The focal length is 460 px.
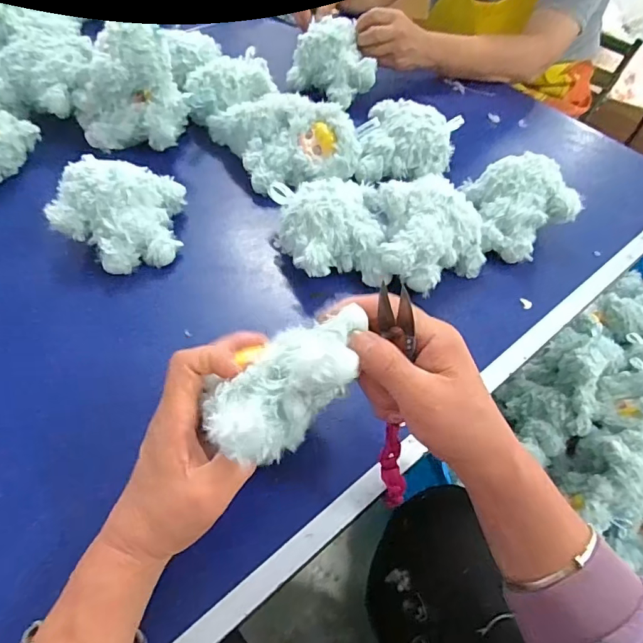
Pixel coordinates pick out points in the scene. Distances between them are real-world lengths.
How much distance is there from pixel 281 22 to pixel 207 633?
90.9 centimetres

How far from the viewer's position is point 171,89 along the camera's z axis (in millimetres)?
581

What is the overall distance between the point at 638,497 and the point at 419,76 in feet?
2.38

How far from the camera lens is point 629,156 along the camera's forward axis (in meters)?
0.67

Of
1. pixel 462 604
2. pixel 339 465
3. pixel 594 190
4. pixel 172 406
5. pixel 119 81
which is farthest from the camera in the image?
pixel 594 190

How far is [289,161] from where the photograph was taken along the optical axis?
1.778 feet

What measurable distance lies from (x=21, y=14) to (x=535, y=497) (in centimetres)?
83.8

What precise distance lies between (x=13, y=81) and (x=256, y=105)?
0.968 feet

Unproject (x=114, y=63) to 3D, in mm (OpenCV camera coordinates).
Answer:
(-226, -281, 515)

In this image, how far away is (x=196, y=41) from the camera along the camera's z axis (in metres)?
0.65

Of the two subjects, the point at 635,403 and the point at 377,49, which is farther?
the point at 635,403

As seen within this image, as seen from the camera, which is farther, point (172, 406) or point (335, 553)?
point (335, 553)

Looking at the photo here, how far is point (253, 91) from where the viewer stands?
23.73 inches

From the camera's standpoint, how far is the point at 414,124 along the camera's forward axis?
1.851 ft

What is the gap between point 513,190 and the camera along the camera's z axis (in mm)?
517

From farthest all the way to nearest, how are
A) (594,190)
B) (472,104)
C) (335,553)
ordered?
(335,553)
(472,104)
(594,190)

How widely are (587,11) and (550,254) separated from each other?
517mm

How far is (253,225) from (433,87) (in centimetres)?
40.4

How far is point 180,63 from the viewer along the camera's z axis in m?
0.63

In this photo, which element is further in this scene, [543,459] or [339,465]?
[543,459]

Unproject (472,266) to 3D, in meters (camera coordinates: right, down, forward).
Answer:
(0.160, -0.057, 0.495)

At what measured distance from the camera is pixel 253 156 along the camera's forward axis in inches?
21.63

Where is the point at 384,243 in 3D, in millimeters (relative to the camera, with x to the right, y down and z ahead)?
(62, -77, 462)
